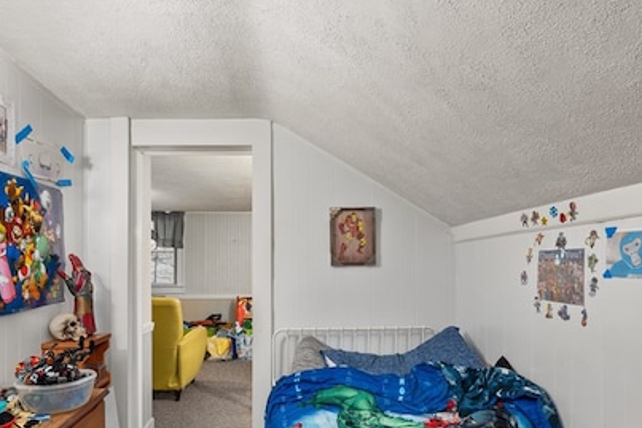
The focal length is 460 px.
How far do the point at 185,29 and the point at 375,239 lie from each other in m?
1.81

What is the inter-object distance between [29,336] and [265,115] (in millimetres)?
1862

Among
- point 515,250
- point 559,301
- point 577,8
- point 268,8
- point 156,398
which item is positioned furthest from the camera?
point 156,398

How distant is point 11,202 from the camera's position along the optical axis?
1841mm

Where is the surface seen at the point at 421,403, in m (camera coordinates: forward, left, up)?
(2.43, -0.53, -1.02)

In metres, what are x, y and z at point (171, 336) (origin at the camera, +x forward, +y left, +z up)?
(4.13, 1.44, -1.17)

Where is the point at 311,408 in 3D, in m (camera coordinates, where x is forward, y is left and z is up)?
(2.32, 0.05, -1.03)

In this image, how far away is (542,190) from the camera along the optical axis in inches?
84.4

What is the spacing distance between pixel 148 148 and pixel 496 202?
2.14 m

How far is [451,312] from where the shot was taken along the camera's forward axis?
3.19m

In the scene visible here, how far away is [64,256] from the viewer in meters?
2.39

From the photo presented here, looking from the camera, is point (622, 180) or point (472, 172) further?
point (472, 172)

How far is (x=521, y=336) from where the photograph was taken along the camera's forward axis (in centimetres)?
244

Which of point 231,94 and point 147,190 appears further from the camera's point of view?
point 147,190

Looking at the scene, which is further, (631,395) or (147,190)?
(147,190)

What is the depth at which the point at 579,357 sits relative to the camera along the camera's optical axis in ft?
6.55

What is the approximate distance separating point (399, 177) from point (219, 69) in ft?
4.04

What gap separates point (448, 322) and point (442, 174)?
1190mm

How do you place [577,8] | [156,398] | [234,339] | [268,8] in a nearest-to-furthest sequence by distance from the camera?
[577,8] < [268,8] < [156,398] < [234,339]

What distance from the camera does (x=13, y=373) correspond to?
1.82m

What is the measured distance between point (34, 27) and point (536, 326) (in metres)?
2.59

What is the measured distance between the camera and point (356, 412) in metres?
2.28

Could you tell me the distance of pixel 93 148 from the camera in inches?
112
